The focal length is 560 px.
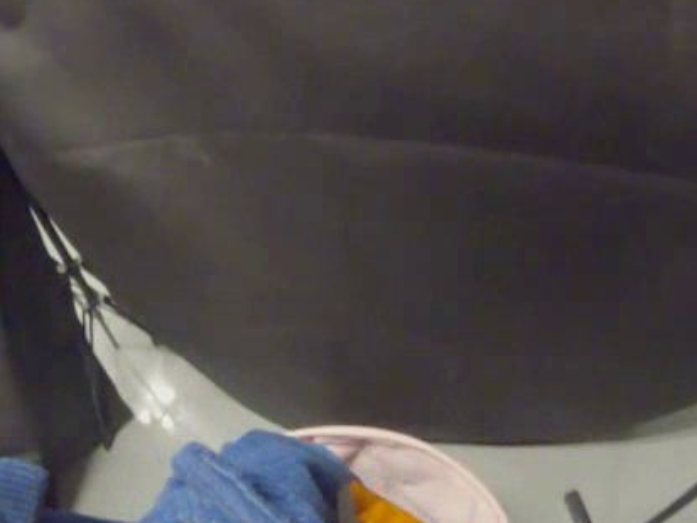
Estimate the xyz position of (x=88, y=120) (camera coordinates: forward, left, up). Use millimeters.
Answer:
(536, 289, 183)

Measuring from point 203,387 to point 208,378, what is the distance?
0.142ft

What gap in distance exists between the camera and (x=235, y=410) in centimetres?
80.6

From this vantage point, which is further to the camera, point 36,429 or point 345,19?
point 36,429

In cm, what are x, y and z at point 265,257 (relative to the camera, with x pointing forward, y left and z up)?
(61.1, 9.5, 0.6)

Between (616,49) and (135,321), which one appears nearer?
(616,49)

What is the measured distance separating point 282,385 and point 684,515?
763mm

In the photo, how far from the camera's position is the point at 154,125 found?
526 millimetres

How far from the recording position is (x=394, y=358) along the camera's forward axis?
0.675 meters

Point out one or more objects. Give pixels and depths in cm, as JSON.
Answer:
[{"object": "garment", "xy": [262, 515], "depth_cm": 10.9}]

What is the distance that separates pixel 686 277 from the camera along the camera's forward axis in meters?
0.501

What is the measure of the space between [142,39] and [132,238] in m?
0.285

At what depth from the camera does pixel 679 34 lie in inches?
13.88

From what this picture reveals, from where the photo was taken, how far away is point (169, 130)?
527 millimetres

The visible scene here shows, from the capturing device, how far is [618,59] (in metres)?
0.386

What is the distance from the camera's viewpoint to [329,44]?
1.466ft

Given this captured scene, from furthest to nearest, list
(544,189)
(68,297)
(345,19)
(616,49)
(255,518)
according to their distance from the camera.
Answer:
(68,297), (544,189), (345,19), (616,49), (255,518)

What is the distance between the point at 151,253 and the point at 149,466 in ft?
1.269
